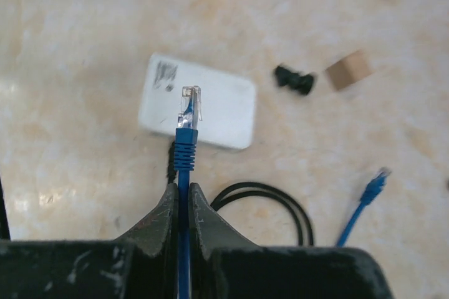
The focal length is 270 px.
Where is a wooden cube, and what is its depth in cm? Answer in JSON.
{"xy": [349, 70], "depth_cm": 28.5}
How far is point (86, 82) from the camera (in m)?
0.24
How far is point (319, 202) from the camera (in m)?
0.28
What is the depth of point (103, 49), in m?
0.25
